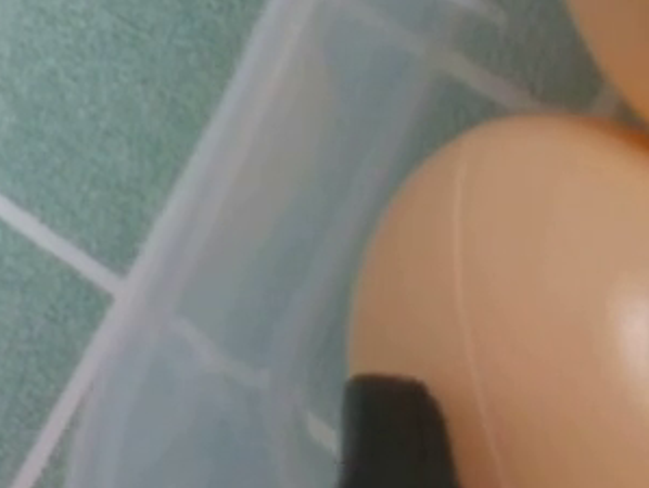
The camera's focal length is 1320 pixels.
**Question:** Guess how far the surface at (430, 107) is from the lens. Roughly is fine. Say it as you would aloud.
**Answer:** one hundred fifty-three millimetres

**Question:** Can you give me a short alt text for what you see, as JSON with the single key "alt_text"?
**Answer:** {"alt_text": "Close-up of smooth, rounded tan objects in a translucent container on a green tiled surface"}

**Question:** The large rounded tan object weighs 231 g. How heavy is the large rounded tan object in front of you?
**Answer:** It weighs 231 g.

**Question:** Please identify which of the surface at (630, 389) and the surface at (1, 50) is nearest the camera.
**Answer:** the surface at (630, 389)

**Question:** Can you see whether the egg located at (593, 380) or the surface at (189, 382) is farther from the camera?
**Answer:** the surface at (189, 382)

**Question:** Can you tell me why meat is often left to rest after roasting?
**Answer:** Resting lets the juices settle and redistribute, so less runs out when the meat is cut.

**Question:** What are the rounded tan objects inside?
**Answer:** A translucent plastic container

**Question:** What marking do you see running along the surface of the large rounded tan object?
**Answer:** A thin, pale, slightly curved line runs along it, like a seam.

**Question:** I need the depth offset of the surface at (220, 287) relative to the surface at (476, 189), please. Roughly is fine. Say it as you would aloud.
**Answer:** forty-three millimetres

